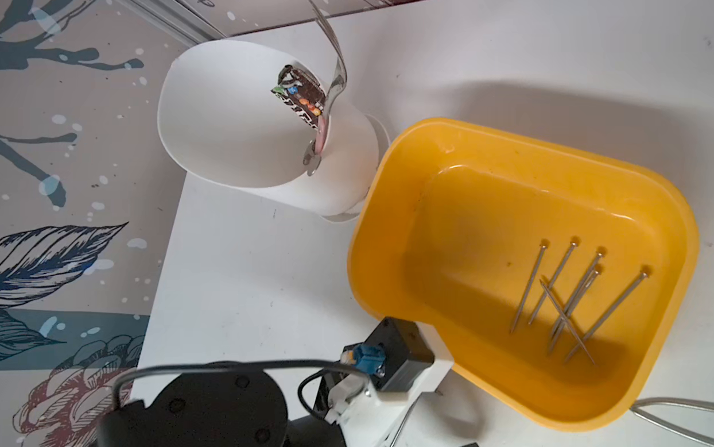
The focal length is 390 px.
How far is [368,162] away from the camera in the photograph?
38.7cm

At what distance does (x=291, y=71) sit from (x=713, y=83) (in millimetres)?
327

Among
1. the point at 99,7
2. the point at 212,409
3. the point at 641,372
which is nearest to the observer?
the point at 212,409

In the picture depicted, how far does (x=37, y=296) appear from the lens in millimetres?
625

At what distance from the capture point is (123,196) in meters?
0.683

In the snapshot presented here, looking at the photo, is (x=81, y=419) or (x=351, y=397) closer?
(x=351, y=397)

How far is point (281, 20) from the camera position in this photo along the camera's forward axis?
0.627 m

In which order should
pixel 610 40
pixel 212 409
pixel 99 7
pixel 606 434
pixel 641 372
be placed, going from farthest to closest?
1. pixel 99 7
2. pixel 610 40
3. pixel 606 434
4. pixel 641 372
5. pixel 212 409

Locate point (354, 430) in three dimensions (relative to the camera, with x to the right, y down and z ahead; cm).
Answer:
(0.0, 11.9, 23.0)

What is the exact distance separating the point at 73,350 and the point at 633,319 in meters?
0.762

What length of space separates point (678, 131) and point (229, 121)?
0.377m

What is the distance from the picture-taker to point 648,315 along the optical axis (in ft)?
0.783

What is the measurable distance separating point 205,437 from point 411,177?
26.5 centimetres

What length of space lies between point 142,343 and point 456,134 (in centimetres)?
66.1

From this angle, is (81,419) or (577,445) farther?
(81,419)

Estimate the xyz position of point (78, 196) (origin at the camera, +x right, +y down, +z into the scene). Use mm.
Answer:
(-393, -30, 646)

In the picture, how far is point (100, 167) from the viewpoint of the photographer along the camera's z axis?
659 mm

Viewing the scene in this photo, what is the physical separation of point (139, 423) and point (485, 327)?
9.78 inches

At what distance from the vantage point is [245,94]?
0.388 meters

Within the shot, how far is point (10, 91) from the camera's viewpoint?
587 mm

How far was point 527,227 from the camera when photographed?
312mm

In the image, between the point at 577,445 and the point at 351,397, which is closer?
the point at 351,397

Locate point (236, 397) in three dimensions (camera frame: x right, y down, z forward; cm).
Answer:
(-5.0, 7.0, 17.1)
